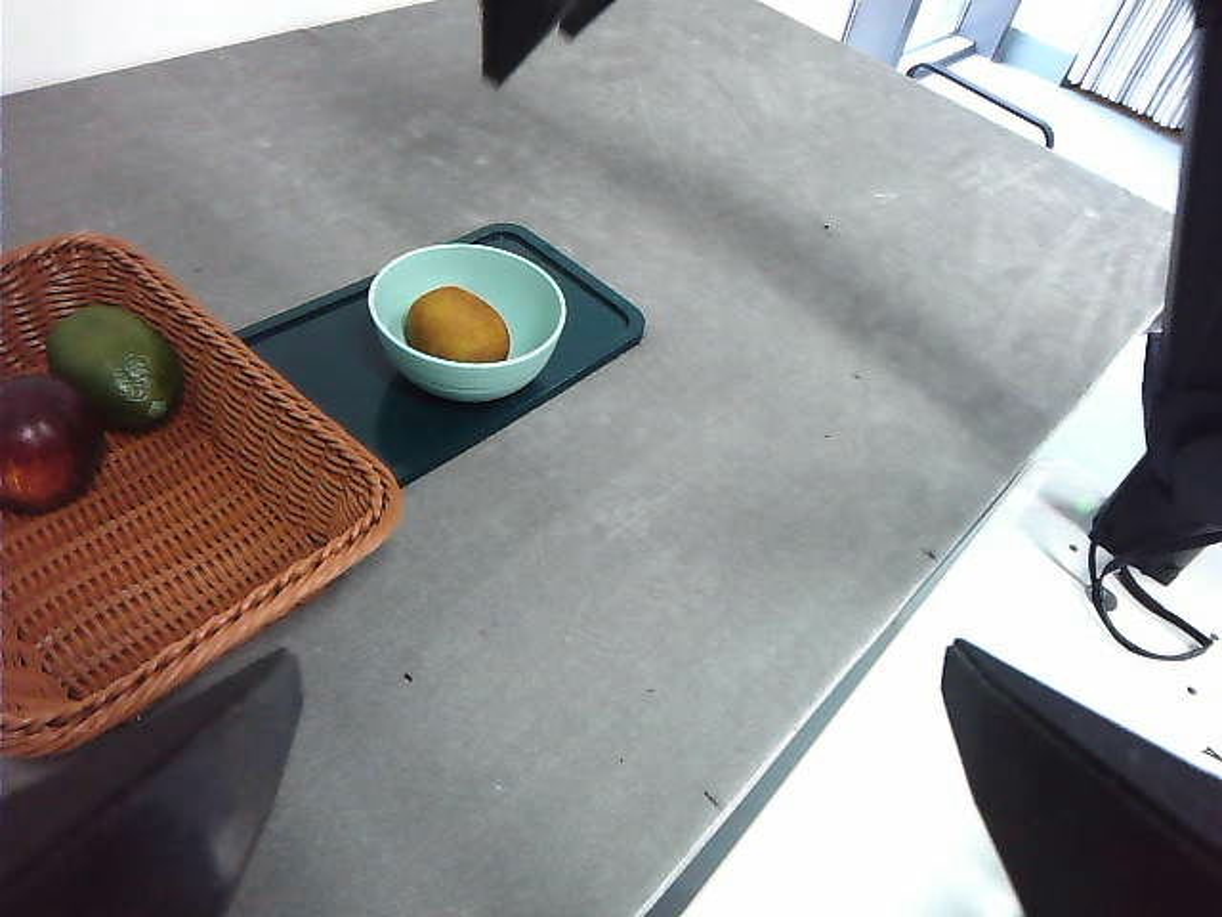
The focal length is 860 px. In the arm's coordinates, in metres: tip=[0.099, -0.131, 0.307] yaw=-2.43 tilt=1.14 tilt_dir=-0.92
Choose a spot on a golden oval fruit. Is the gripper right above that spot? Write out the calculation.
Golden oval fruit: pixel (457, 323)
Going straight down, the gripper lands: below the image
Gap right in the image ≈ -0.075 m
Gap up in the image ≈ 0.371 m
Image right, in the arm's axes = (cos(yaw), sin(yaw)) = (cos(-2.43), sin(-2.43)) = (-0.757, -0.653)
Image up, in the arm's axes = (-sin(yaw), cos(yaw)) = (0.653, -0.757)
Move = gap right × image right + gap up × image up = -0.075 × (-0.757, -0.653) + 0.371 × (0.653, -0.757) = (0.299, -0.232) m
New position = tip + move = (0.099, -0.131) + (0.299, -0.232) = (0.398, -0.363) m
Length of the move = √(0.299² + (-0.232)²) = 0.378 m
Lined up (within 0.02 m)? 0.378 ≥ 0.02, so no
